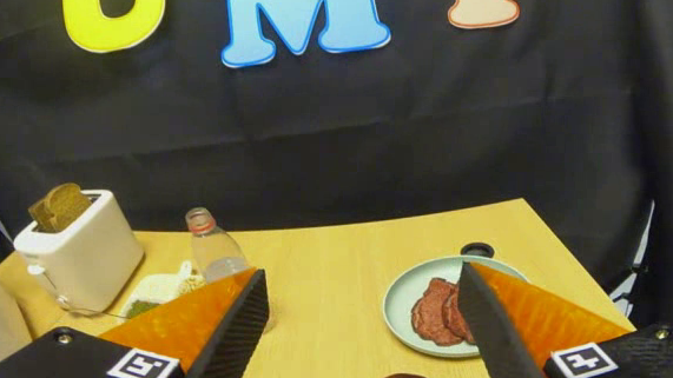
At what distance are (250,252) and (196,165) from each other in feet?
0.89

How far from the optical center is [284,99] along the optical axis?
2.460ft

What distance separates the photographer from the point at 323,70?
2.377 ft

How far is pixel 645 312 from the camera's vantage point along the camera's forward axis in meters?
0.72

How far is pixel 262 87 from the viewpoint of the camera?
74.0 centimetres

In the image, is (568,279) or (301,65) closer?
(568,279)

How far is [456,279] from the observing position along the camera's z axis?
20.04 inches

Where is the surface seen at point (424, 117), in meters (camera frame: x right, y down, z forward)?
(0.182, -0.165, 0.756)

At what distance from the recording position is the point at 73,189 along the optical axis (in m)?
0.56

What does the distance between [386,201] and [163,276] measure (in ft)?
1.61

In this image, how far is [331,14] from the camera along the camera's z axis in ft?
2.23

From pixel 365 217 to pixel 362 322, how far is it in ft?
1.25

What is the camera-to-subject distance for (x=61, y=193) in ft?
1.72

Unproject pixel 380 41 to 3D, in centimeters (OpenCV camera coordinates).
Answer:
(8.6, -32.9, 70.0)

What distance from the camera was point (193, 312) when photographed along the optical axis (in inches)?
4.74

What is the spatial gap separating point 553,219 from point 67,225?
3.362 ft

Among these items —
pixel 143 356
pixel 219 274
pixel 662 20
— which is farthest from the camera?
pixel 662 20

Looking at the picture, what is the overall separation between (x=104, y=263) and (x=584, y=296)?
74.1cm

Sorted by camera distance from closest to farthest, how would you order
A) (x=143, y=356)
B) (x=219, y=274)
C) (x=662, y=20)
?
(x=143, y=356) < (x=219, y=274) < (x=662, y=20)

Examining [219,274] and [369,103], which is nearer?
[219,274]

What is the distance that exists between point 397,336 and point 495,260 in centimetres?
17.9

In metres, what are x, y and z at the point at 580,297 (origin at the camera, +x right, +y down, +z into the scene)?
(0.319, 0.188, 0.422)
